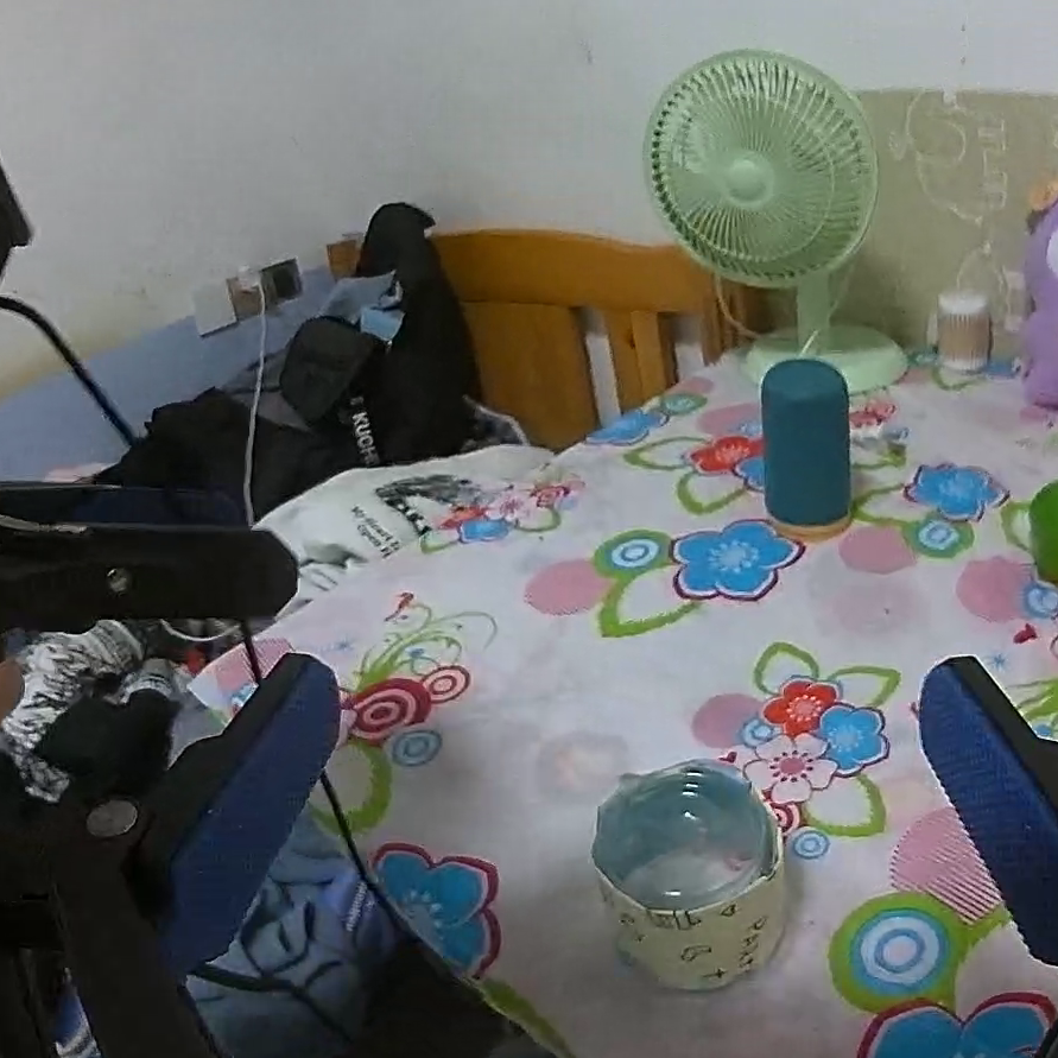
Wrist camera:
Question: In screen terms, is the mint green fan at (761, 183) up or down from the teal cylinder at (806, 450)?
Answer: up

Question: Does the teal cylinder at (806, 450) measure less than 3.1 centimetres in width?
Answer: no

